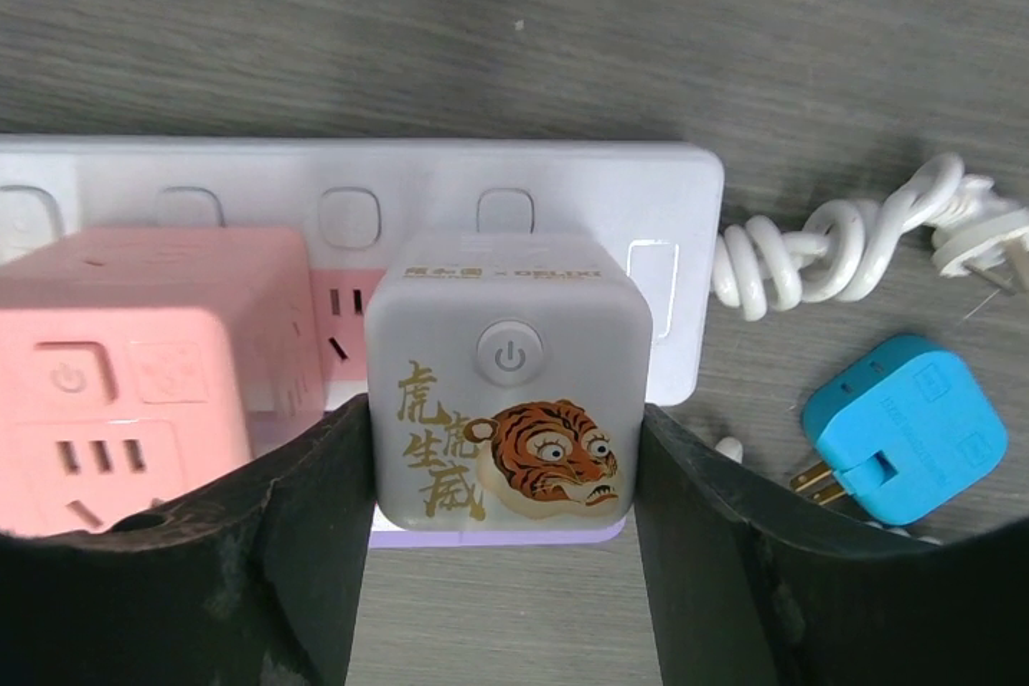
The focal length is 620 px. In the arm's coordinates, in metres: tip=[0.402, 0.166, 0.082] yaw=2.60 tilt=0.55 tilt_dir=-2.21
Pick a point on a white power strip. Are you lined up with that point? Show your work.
White power strip: at (6, 191)
Where the gripper would land: (498, 327)
Error right in the picture ≈ -0.128 m
Error up in the picture ≈ 0.049 m
Picture right, in the arm's axes = (cos(yaw), sin(yaw)) = (cos(2.60), sin(2.60)) = (-0.857, 0.516)
Picture up, in the arm's axes = (-sin(yaw), cos(yaw)) = (-0.516, -0.857)
Move = error right × picture right + error up × picture up = -0.128 × (-0.857, 0.516) + 0.049 × (-0.516, -0.857) = (0.084, -0.108) m
New position = tip + move = (0.402, 0.166) + (0.084, -0.108) = (0.486, 0.058) m
Length of the move = √(0.084² + (-0.108)²) = 0.137 m
Lined up (within 0.02 m)? 0.137 ≥ 0.02, so no
